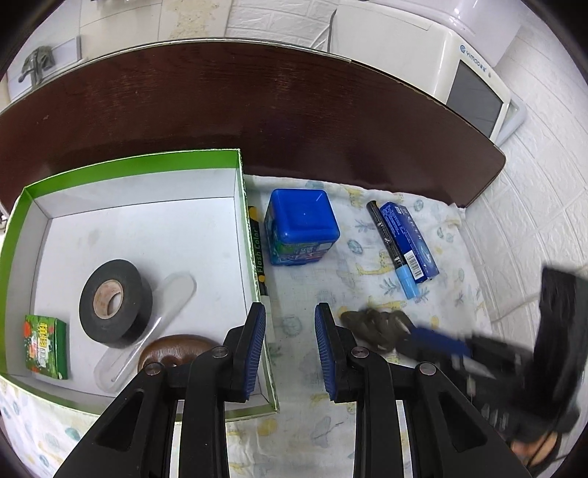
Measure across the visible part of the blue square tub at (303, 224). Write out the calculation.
Physical size ≈ 7.1 cm
Edges: (299, 189), (304, 264)
Size in the image = √((304 - 299)² + (264 - 189)²) = 75 px
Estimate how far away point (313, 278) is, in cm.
22.4
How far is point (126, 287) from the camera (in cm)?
14.5
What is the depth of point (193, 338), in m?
0.155
